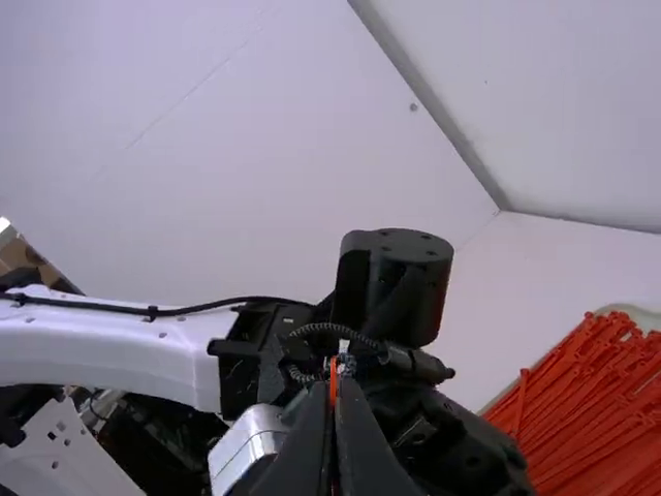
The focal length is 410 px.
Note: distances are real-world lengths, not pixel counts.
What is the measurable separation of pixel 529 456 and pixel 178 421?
1.870 metres

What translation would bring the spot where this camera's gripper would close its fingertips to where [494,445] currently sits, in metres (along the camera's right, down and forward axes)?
(0.073, 0.053, 0.087)

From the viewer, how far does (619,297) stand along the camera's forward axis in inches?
20.08

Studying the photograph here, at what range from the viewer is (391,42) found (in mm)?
835

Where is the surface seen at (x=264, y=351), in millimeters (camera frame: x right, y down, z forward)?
(-31, 46, 188)

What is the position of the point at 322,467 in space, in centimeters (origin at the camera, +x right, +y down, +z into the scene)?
(-0.1, 3.2, 6.0)

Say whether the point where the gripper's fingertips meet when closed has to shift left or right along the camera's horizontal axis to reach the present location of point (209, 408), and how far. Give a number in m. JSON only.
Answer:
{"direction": "left", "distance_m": 0.081}

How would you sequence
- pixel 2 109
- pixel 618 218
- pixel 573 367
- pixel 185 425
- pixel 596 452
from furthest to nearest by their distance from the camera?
pixel 185 425 → pixel 2 109 → pixel 618 218 → pixel 573 367 → pixel 596 452

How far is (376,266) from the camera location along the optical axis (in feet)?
0.762

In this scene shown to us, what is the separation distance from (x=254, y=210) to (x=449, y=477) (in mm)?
692

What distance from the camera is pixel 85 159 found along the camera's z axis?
74.3 cm

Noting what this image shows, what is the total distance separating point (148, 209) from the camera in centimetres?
77.8

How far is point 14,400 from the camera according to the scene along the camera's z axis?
1.026 ft

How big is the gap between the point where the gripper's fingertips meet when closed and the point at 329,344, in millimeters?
141

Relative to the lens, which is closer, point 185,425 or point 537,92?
point 537,92

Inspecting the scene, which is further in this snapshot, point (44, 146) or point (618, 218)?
point (44, 146)

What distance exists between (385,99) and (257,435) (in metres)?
0.789

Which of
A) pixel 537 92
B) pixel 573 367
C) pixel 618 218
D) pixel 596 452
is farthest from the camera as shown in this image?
pixel 618 218

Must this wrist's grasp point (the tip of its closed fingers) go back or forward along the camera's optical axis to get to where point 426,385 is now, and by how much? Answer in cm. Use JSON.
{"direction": "forward", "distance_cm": 13.5}

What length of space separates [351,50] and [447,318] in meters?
0.553

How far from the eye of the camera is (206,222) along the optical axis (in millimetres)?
802

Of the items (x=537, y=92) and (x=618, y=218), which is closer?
(x=537, y=92)

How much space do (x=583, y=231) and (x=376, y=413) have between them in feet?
2.037

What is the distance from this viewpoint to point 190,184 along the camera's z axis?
78.4 cm

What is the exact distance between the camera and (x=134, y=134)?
2.463ft

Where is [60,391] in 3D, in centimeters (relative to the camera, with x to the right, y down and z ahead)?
(-23.8, 12.2, 35.2)

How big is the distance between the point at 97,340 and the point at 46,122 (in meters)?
0.651
